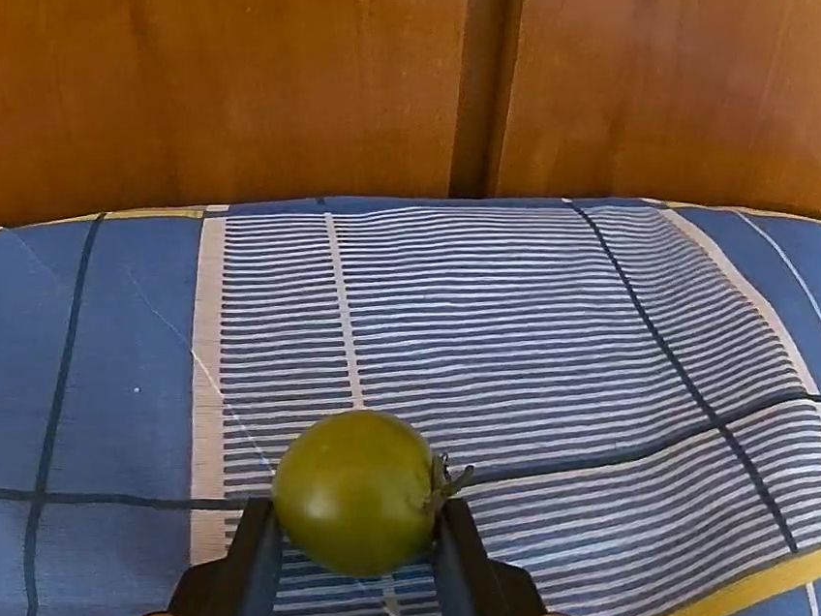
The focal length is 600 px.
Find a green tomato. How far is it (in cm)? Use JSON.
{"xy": [355, 493], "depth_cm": 10.7}
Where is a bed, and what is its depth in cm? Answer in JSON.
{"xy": [658, 358], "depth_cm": 15.7}
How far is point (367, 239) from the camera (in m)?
0.191
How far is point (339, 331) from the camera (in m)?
0.164
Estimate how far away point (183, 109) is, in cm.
19.5
